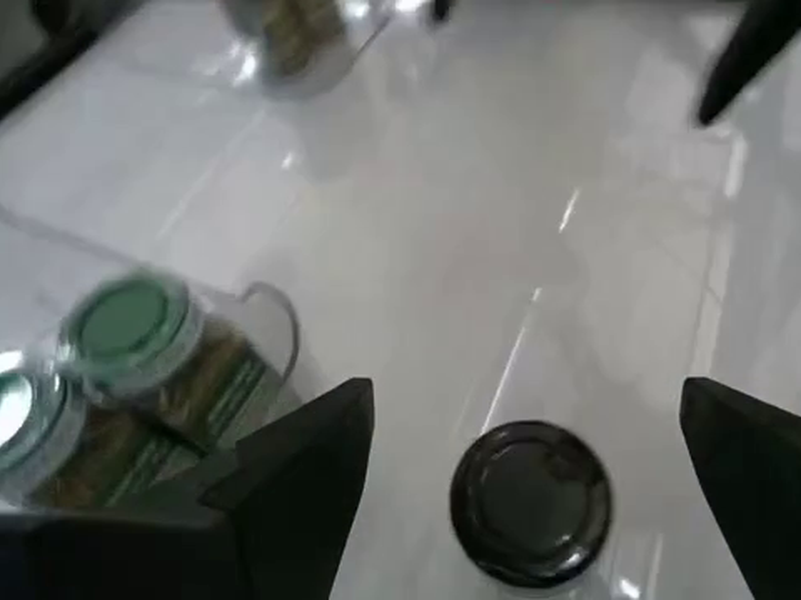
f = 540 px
The spice jar seen at 166,364 width? Reply in plain English.

roughly 46 mm

What's your best estimate of how long the spice jar seen at 166,364 is? Reply in plain English.

Around 69 mm long.

What's the camera depth reading for the spice jar seen at 166,364? Reply in plain English.

Its depth is about 178 mm.

